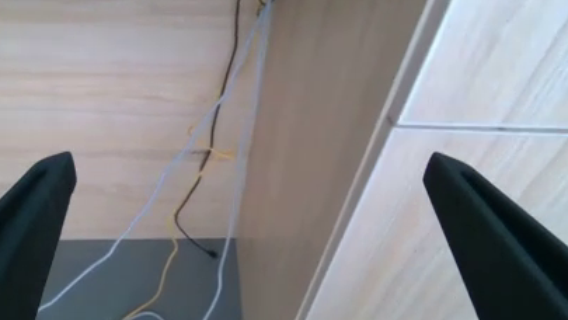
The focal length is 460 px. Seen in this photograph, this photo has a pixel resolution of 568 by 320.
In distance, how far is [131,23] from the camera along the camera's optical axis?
2.613 feet

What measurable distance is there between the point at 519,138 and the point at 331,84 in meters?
0.198

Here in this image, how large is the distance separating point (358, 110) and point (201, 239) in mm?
824

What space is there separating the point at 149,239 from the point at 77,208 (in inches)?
7.70

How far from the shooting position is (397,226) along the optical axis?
480 mm

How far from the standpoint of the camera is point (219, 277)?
1135mm

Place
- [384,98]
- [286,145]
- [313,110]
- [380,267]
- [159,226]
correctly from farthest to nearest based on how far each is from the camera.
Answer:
[159,226], [286,145], [313,110], [380,267], [384,98]

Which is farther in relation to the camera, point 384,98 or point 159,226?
point 159,226

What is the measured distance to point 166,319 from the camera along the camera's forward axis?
104.4cm

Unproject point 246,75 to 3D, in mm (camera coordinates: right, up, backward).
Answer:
(-72, 153, -893)

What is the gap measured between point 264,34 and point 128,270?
65.2cm

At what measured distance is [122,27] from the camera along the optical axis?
0.800m

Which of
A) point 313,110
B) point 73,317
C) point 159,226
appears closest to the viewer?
point 313,110

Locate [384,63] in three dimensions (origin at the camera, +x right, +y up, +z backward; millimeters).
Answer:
(80, 77, -413)

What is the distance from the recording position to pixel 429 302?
1.954 ft

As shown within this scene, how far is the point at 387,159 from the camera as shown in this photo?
419 millimetres

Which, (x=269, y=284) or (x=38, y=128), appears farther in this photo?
(x=38, y=128)

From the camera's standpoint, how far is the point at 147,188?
106.4cm

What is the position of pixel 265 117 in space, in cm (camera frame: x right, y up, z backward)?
(-3.5, 7.3, -86.9)

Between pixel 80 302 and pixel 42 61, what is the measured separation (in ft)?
1.811

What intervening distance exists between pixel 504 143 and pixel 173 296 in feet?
2.840

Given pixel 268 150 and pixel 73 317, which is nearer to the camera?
pixel 268 150

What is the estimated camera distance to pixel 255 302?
93.7 cm
